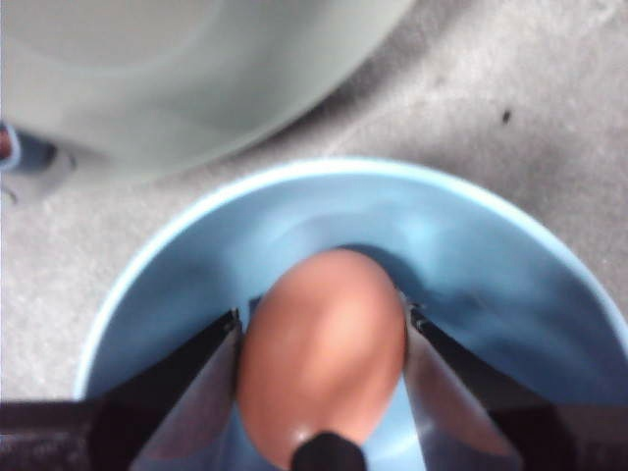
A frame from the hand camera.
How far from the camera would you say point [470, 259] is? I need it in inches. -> 4.4
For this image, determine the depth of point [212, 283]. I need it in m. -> 0.119
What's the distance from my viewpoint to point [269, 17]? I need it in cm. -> 8.2
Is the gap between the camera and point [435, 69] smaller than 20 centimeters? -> yep
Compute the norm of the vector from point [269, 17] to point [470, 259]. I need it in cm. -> 7.2
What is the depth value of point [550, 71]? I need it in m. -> 0.137
